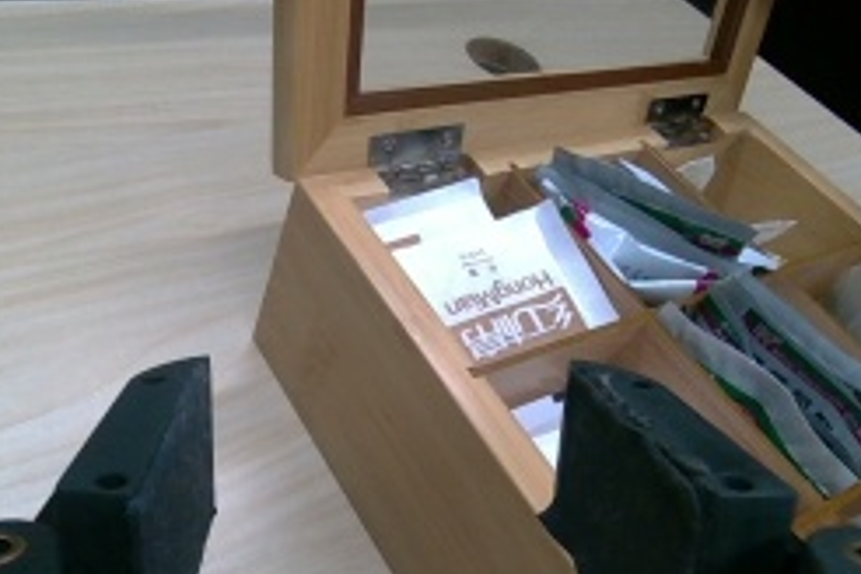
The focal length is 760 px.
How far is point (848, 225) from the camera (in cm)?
29.7
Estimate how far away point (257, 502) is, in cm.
24.0
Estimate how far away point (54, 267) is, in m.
0.278
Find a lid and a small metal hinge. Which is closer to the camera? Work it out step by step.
Lid: at (498, 22), depth: about 50.2 cm
Small metal hinge: at (414, 159), depth: about 24.6 cm
Compare the depths: 24.6 < 50.2
Closer: small metal hinge
